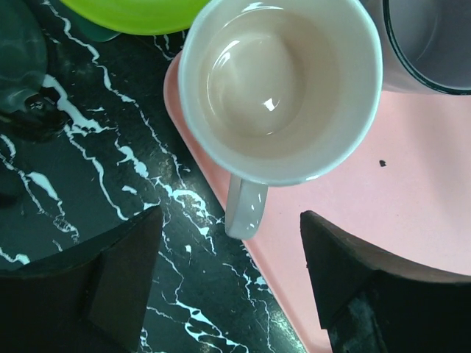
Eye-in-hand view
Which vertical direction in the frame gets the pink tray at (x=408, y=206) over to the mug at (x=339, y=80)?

up

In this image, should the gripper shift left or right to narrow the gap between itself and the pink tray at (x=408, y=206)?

right

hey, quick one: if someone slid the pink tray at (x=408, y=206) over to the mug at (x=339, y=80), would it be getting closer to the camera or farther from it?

closer

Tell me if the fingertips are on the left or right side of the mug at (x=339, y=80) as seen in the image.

left

